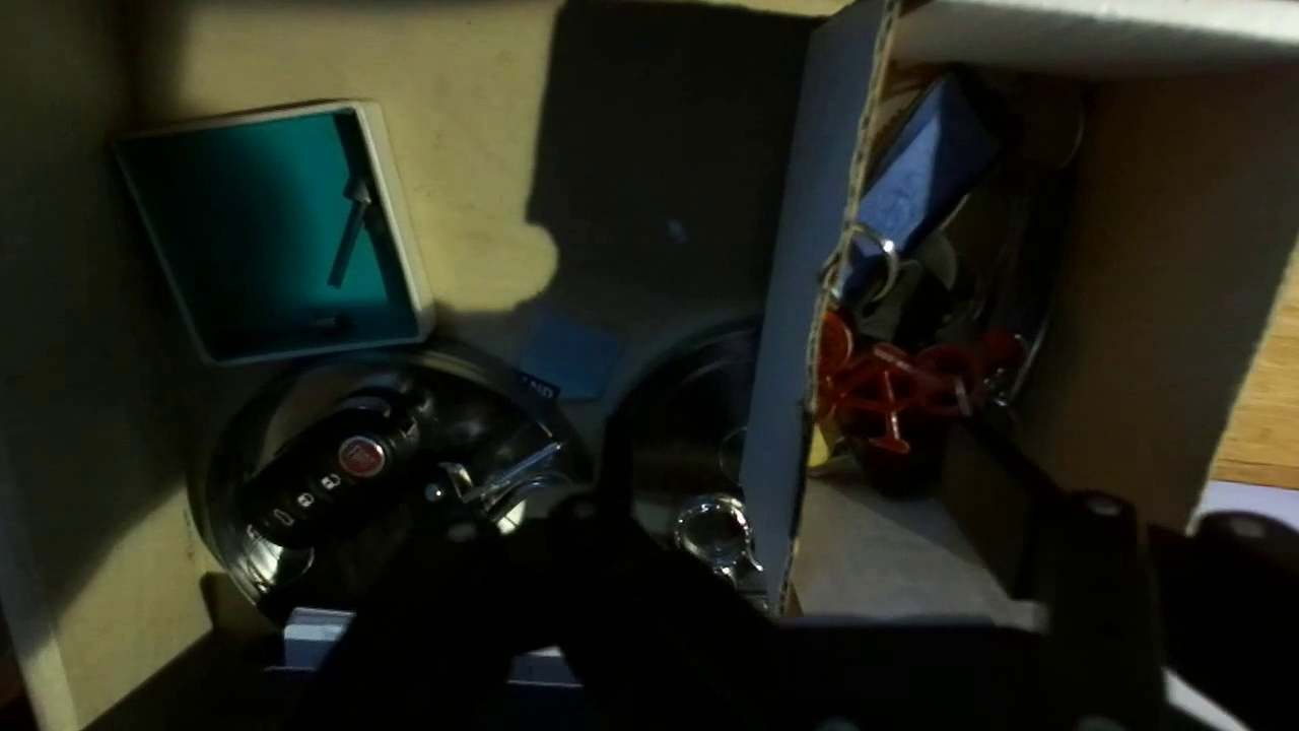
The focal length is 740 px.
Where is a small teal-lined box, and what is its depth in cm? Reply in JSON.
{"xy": [275, 234], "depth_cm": 22.4}
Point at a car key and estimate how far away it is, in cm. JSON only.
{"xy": [345, 468], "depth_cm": 24.3}
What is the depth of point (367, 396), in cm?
24.8
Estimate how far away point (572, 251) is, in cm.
23.3
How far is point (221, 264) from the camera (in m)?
0.23
